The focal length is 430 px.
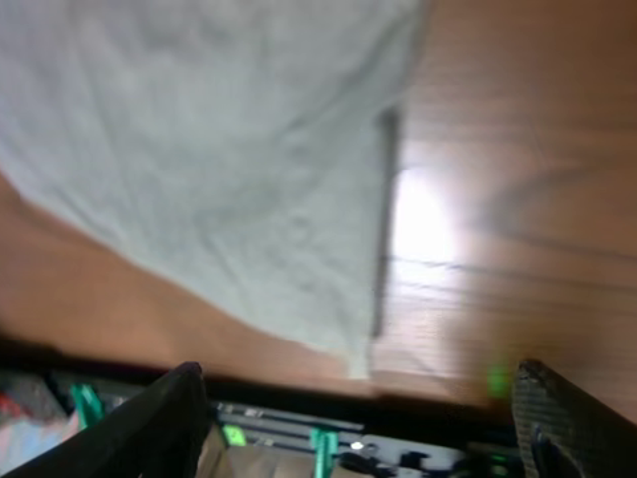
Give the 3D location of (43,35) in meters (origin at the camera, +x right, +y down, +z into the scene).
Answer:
(-0.149, -0.111, 0.246)

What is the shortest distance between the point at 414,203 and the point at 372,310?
0.283ft

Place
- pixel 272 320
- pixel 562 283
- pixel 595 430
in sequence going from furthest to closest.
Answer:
pixel 272 320 > pixel 562 283 > pixel 595 430

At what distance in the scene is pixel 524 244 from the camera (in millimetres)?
227

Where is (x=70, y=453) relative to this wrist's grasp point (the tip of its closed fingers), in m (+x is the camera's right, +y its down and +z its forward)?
(-0.042, -0.005, -0.033)

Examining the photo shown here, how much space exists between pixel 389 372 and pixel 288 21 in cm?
23.8

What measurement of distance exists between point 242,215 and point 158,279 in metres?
0.101

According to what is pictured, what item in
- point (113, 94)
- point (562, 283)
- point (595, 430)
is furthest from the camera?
point (113, 94)

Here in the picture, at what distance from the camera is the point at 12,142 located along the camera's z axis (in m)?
0.297

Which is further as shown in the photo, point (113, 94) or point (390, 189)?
point (113, 94)

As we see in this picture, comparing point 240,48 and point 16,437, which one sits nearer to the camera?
point 240,48

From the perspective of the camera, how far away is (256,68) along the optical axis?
8.62 inches

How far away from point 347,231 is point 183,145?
0.108 meters

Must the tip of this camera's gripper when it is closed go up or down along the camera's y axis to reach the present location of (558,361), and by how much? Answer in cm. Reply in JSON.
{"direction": "down", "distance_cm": 4.5}

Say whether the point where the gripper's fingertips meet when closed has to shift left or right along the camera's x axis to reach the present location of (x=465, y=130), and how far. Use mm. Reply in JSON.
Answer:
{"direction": "right", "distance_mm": 63}

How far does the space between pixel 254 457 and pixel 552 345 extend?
280mm

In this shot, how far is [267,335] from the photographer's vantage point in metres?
0.330

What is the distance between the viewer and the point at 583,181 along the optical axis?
7.83 inches

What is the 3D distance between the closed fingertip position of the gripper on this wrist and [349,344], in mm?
219

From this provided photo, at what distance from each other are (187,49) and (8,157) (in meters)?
0.167

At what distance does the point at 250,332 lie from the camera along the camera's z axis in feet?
1.097

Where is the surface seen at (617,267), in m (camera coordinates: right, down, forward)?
(0.161, 0.015, 0.217)

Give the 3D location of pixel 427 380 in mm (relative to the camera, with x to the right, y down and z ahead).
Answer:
(80, 103, 307)

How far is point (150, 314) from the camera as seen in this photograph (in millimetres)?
357

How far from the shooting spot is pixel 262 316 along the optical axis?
32.0cm

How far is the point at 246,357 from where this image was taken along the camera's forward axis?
35.3 centimetres

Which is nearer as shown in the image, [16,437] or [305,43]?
[305,43]
